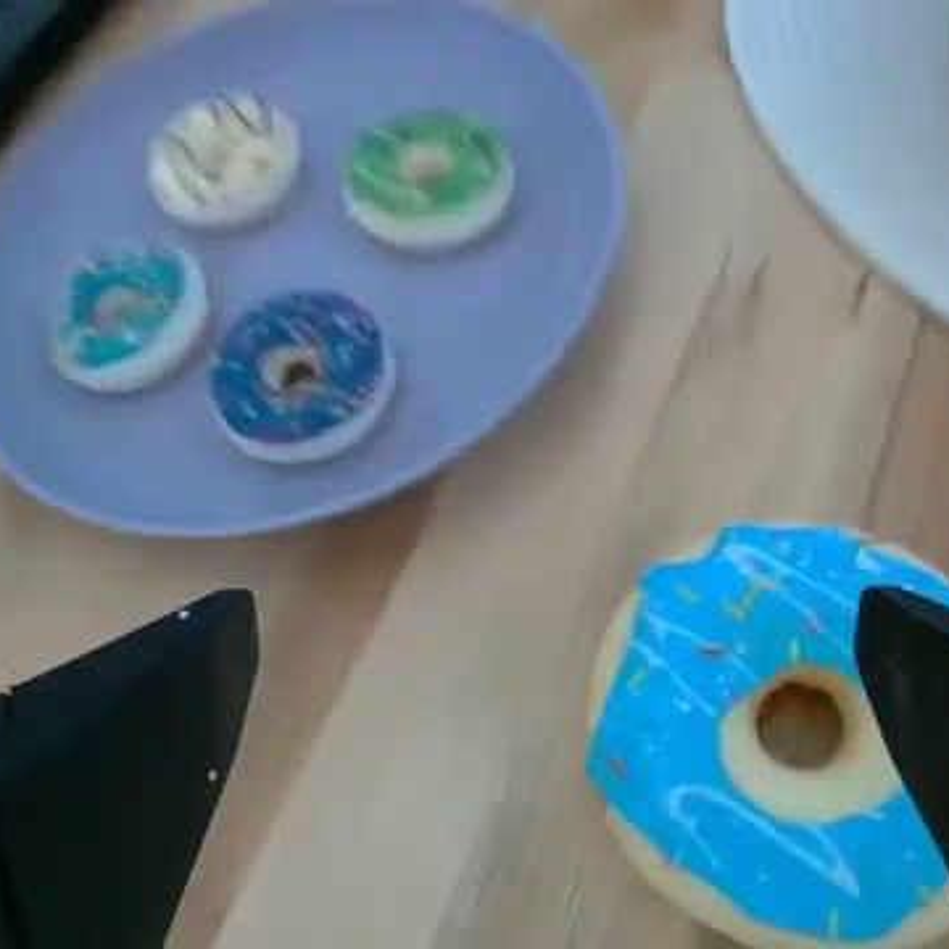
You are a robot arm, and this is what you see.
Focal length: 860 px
If someone accidentally deleted half the image and the blue donut at pixel [301, 328] survived, which half went, right or left? -> Right
If the blue donut at pixel [301, 328] slid a bit rightward in the camera's view, would the room between it and the gripper become larger or smaller? -> Smaller
